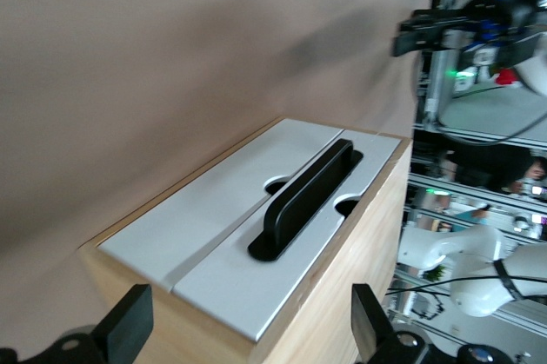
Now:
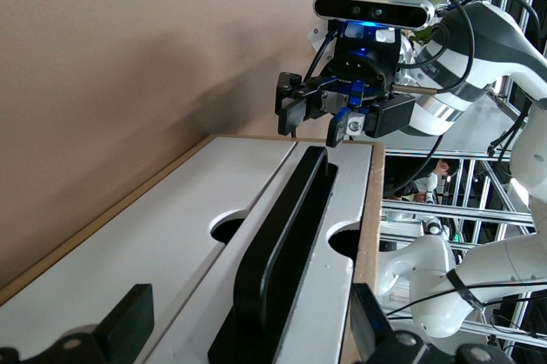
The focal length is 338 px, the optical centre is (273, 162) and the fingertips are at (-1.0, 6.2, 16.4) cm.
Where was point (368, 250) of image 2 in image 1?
[356, 214]
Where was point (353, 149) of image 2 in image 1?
[384, 142]
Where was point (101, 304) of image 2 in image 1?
[198, 216]
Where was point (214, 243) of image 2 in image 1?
[265, 194]
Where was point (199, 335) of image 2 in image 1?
[245, 239]
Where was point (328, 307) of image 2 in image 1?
[317, 239]
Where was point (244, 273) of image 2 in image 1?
[271, 209]
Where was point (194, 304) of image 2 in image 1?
[245, 224]
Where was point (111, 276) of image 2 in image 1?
[204, 203]
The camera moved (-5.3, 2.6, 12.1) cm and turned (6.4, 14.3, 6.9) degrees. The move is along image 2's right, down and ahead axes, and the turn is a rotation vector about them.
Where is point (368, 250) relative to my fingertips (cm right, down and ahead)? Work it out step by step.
In image 1: (356, 214)
Lens distortion: small
With the camera's turn undone = (356, 214) rotated by (-6.4, -14.3, -6.9) degrees = (279, 246)
Parallax in x = 279 - 368 = -89 px
Pixels from centre = 279 - 273 = 6 px
Depth = (focal length * move right - pixels from centre * move ahead) / parallax = (338 * (-5.3) - 6 * 12.1) / (-89) = (-1791.4 - 72.6) / (-89) = -1864 / (-89) = 20.9 cm
Right of the camera = (x - centre x) * depth / focal length = (368 - 273) * 20.9 / 338 = 5.9 cm
Down from the camera = (y - centre y) * depth / focal length = (250 - 162) * 20.9 / 338 = 5.4 cm
From the fingertips = (right, down, depth) - fingertips = (5.9, 5.4, 20.9) - (-1.0, 6.2, 16.4) = (6.9, -0.8, 4.5) cm
Would closing now pinch that exact spot? no
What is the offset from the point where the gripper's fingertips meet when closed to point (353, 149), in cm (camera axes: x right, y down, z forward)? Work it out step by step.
In image 1: (384, 142)
Lens distortion: small
With the camera's turn undone = (384, 142) rotated by (-6.4, -14.3, -6.9) degrees = (295, 172)
Parallax in x = 295 - 353 = -58 px
Pixels from centre = 295 - 273 = 22 px
Depth = (focal length * move right - pixels from centre * move ahead) / parallax = (338 * (-5.3) - 22 * 12.1) / (-58) = (-1791.4 - 266.2) / (-58) = -2057.6 / (-58) = 35.5 cm
Right of the camera = (x - centre x) * depth / focal length = (353 - 273) * 35.5 / 338 = 8.4 cm
Down from the camera = (y - centre y) * depth / focal length = (149 - 162) * 35.5 / 338 = -1.4 cm
From the fingertips = (right, down, depth) - fingertips = (8.4, -1.4, 35.5) - (-1.0, 6.2, 16.4) = (9.4, -7.6, 19.1) cm
Would closing now pinch that exact spot? no
